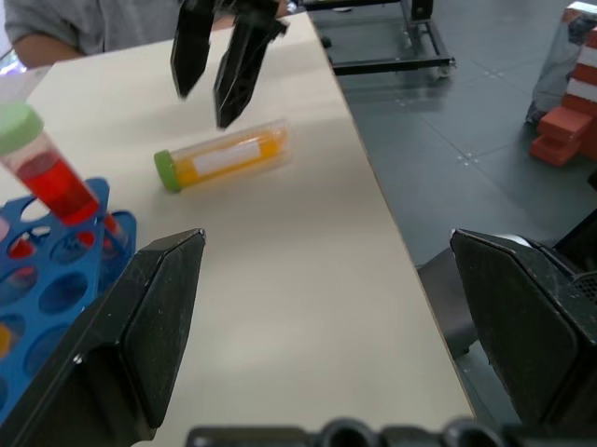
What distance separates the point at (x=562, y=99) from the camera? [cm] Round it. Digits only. 118
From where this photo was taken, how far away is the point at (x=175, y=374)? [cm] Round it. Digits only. 8
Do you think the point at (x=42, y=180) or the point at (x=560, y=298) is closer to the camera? point at (x=560, y=298)
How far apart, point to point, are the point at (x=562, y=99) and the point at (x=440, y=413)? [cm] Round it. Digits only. 137
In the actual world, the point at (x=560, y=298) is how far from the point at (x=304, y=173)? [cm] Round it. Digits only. 26
